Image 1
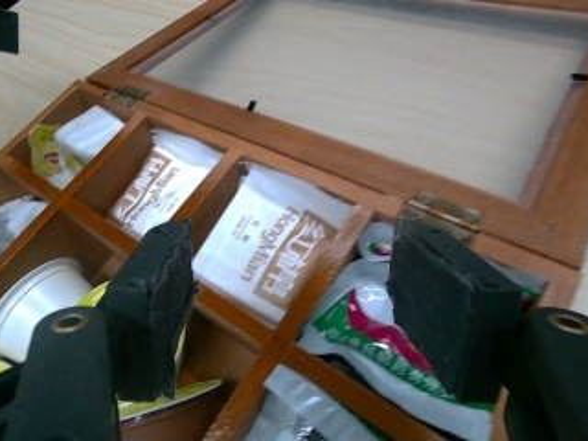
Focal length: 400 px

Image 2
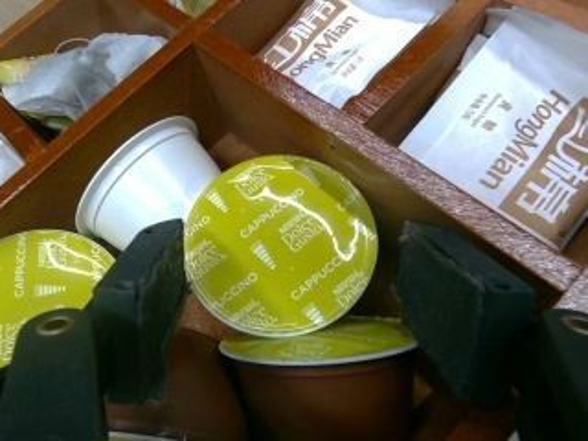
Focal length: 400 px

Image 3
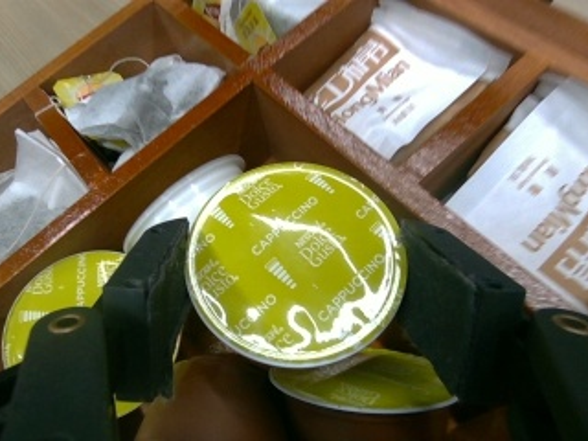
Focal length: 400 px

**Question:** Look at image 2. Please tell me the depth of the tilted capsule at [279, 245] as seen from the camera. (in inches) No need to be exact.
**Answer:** 4

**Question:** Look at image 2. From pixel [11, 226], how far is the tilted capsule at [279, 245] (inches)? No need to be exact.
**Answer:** 3

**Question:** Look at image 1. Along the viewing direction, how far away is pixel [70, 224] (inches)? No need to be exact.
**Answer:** 7

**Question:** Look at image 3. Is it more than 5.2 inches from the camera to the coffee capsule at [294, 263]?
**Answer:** No.

